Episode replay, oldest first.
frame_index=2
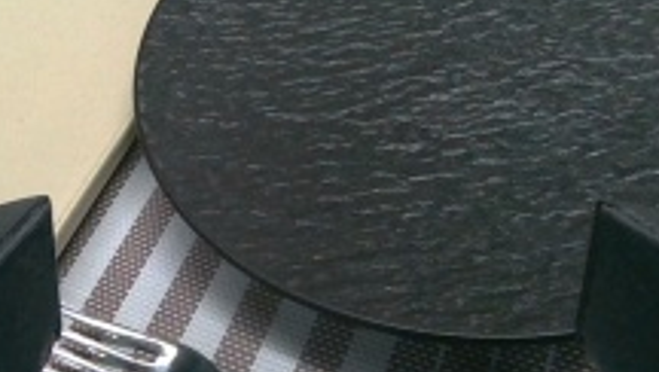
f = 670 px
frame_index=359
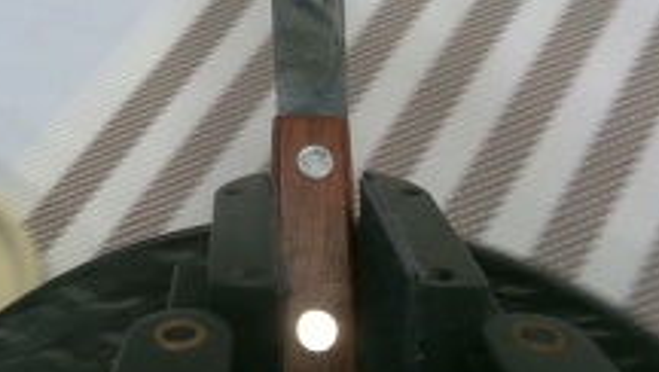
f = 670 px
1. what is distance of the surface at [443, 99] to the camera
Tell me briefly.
About 18.2 cm.
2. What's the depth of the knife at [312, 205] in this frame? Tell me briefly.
9.9 cm, roughly.
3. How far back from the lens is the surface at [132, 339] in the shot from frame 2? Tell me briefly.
About 18.4 cm from the camera.
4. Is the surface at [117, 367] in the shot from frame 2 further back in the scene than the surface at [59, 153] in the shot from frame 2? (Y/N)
N.
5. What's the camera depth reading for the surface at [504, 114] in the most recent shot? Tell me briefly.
Estimated at 18.0 cm.
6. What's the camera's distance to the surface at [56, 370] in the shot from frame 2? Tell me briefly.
Roughly 18.0 cm.
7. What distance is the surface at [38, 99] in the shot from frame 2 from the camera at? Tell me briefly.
Looks like 24.5 cm.
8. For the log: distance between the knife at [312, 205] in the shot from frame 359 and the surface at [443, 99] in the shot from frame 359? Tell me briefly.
Best guess: 9.3 cm.
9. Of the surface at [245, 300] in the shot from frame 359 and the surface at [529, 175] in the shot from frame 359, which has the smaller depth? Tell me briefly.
The surface at [245, 300] in the shot from frame 359 is closer.
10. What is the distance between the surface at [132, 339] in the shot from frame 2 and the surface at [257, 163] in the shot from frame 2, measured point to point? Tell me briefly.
I'd say 6.3 cm.
